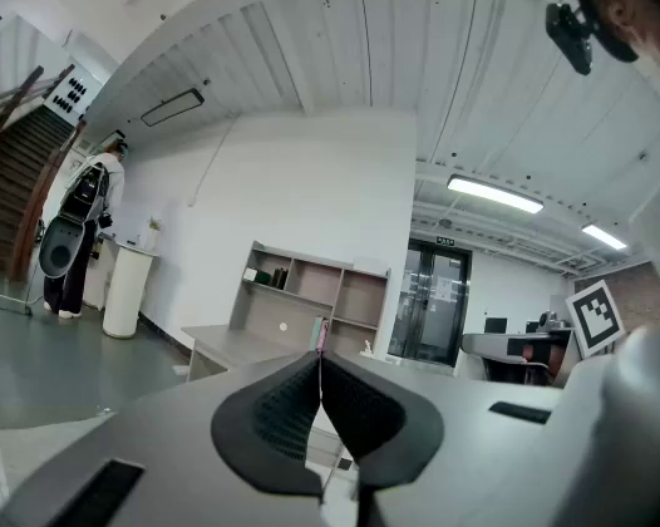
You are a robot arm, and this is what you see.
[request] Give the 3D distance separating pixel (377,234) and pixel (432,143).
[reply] approximately 1.52 meters
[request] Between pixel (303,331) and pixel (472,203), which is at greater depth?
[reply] pixel (472,203)
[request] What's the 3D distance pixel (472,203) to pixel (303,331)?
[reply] approximately 2.96 meters
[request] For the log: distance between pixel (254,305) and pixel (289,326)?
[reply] approximately 0.30 meters
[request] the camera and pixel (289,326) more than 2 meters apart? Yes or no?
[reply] no
